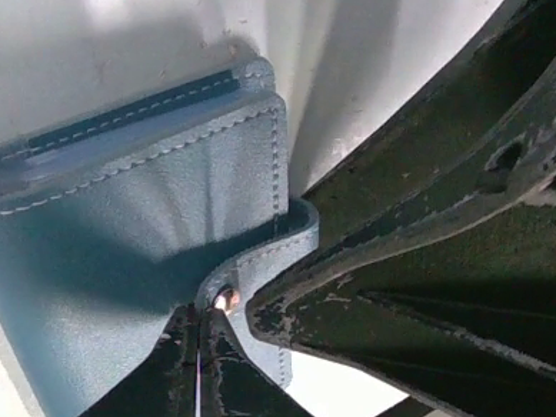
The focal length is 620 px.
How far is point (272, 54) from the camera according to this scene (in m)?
0.148

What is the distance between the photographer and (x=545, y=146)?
91 mm

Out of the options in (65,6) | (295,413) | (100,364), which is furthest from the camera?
(100,364)

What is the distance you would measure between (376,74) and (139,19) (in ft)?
0.232

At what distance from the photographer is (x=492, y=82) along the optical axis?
0.444ft

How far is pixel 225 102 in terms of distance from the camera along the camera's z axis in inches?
5.47

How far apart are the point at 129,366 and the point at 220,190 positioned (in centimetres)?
4.9

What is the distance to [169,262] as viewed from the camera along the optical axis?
0.137m

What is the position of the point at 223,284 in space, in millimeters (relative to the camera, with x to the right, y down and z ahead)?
(-13, 18, 147)

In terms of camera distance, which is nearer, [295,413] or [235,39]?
[295,413]

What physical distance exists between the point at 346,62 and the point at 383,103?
21 mm

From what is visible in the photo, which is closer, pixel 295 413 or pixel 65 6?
pixel 295 413

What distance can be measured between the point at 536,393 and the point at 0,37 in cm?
12.5

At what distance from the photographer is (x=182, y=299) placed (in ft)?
0.474

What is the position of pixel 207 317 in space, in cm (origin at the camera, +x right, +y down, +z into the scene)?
(-1.6, 2.4, 13.4)

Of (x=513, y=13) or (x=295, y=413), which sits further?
(x=513, y=13)

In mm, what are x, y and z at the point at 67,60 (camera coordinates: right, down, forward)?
(-42, -30, 121)

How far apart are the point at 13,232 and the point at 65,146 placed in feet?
0.072

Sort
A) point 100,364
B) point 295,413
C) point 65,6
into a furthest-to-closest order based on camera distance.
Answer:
1. point 100,364
2. point 65,6
3. point 295,413

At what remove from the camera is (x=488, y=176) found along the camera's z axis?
3.95 inches

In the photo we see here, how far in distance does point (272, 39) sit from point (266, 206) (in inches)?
1.53

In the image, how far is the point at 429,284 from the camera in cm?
12.5

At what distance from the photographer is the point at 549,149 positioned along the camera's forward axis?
0.294 feet
